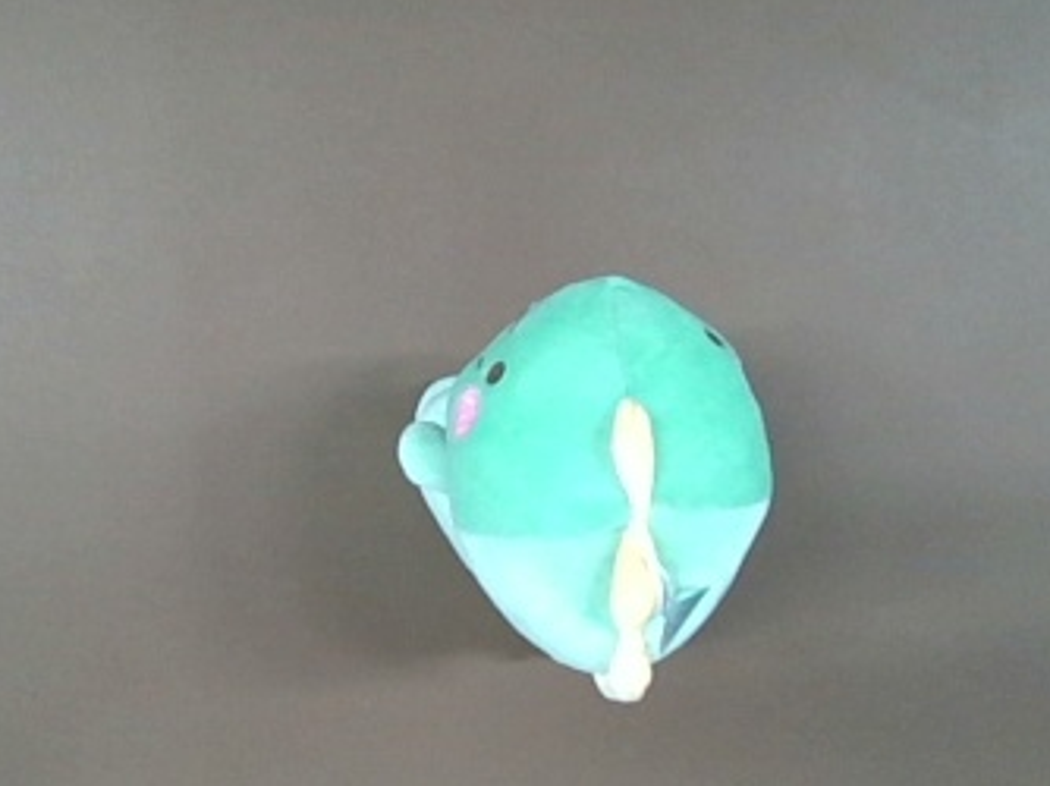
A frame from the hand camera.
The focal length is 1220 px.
What's the minimum gripper opening that fits around the green plush dinosaur? A rough figure will do.
Answer: 11 centimeters
Depth of the green plush dinosaur from the viewer? A rough figure will do.
Answer: 36 centimeters
